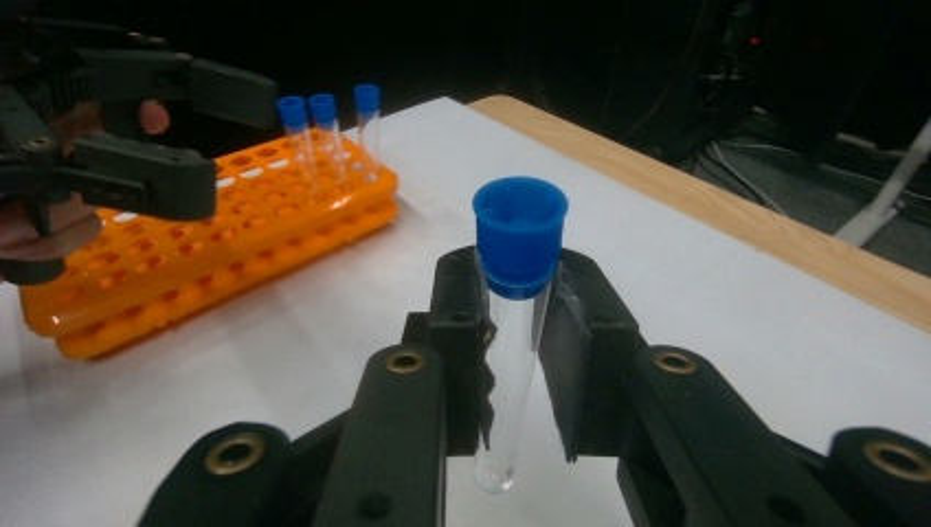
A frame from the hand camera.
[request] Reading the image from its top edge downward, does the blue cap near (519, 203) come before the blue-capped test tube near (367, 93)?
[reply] no
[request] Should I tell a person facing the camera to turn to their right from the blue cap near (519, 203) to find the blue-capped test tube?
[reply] yes
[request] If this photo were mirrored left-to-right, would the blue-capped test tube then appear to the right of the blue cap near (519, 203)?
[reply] yes
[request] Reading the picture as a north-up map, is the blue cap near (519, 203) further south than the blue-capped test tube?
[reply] yes
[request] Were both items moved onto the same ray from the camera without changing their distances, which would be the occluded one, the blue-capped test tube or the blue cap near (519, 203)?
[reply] the blue-capped test tube
